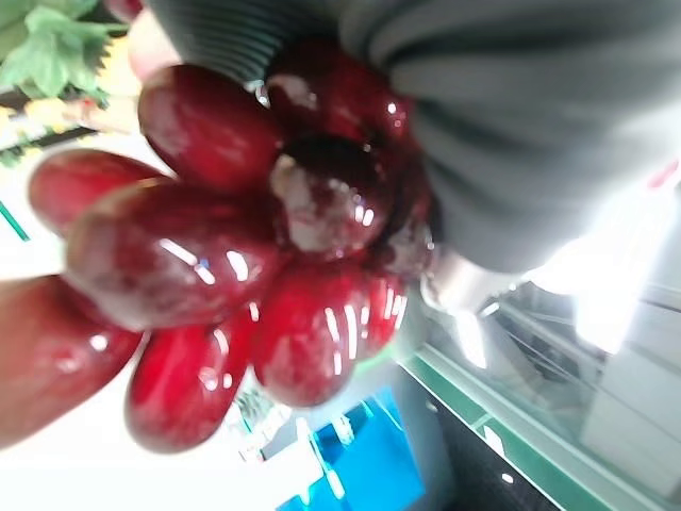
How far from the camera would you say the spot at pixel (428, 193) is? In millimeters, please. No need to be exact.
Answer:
75 millimeters
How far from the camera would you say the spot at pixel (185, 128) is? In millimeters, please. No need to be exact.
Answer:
66 millimeters
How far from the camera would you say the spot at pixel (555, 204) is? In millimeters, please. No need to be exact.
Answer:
59 millimeters
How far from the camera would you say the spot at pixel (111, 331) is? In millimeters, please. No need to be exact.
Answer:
69 millimeters
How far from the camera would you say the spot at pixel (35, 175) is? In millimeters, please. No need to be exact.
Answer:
76 millimeters
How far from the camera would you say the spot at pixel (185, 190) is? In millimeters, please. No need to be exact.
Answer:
66 millimeters
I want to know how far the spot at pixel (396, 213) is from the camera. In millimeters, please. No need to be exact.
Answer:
77 millimeters
